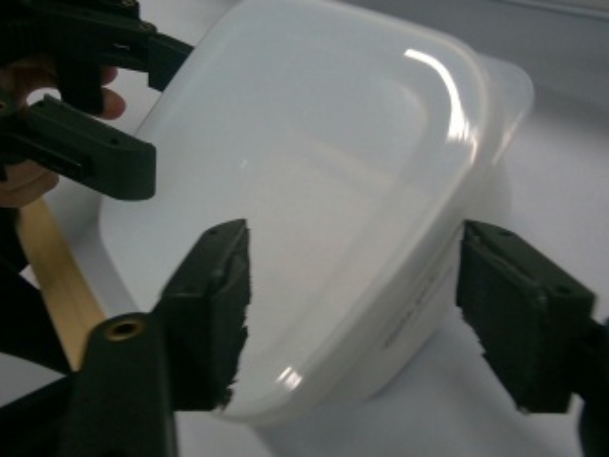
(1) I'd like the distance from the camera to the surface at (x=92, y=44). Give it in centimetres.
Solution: Around 17.7 cm.
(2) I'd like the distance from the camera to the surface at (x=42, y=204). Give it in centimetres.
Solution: Around 35.0 cm.
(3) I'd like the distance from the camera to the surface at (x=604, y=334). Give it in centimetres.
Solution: Around 6.4 cm.
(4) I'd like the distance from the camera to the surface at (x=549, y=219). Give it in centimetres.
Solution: Around 14.5 cm.
